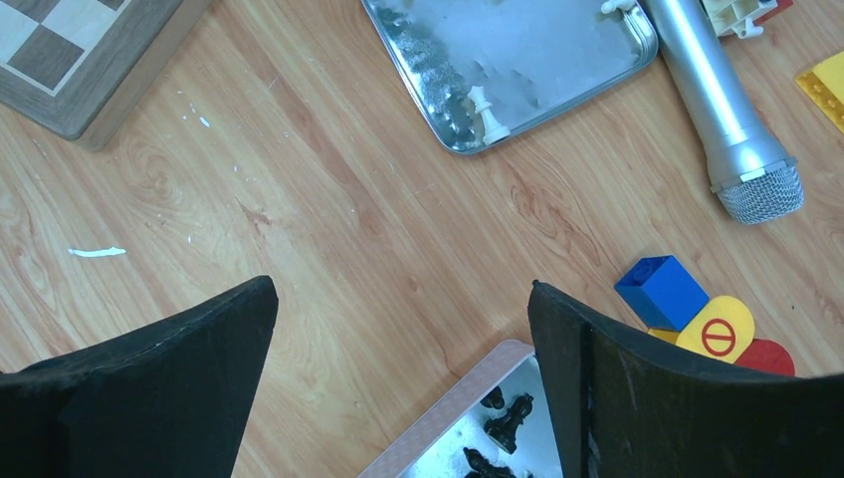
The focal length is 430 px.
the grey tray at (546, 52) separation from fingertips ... 9.7 inches
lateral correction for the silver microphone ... right
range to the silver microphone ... 10.9 inches
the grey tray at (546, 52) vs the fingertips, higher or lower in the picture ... higher
